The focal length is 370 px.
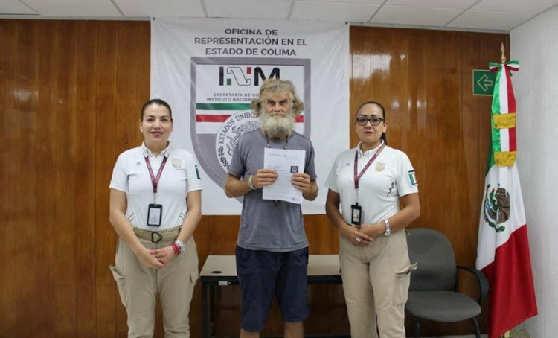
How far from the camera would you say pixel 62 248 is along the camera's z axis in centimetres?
309

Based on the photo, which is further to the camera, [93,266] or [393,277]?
[93,266]

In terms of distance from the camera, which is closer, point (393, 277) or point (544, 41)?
point (393, 277)

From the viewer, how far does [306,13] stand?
3014 mm

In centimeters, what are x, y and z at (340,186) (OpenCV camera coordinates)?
(38, 11, 230)

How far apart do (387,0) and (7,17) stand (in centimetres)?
308

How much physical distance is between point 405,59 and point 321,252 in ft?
6.13

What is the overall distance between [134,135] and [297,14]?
1.70 m

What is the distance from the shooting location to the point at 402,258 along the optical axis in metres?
2.19

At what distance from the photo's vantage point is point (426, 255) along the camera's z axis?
3.00 metres

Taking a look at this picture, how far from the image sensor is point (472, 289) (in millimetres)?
3336

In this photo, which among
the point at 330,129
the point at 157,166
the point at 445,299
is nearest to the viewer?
the point at 157,166

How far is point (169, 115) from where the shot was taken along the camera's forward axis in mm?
2125

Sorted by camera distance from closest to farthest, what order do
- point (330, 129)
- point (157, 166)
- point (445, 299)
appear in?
1. point (157, 166)
2. point (445, 299)
3. point (330, 129)

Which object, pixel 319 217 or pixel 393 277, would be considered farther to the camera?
pixel 319 217

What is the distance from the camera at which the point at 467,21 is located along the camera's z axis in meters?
3.12

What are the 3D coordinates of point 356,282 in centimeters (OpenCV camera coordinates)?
(47, 69, 224)

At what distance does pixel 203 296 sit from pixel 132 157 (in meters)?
1.16

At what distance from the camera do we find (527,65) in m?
3.10

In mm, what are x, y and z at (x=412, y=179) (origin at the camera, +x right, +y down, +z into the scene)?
(799, 65, 2205)

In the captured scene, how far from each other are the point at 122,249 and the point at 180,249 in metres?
0.33

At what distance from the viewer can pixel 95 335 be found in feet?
10.2

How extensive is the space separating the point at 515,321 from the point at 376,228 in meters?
1.71
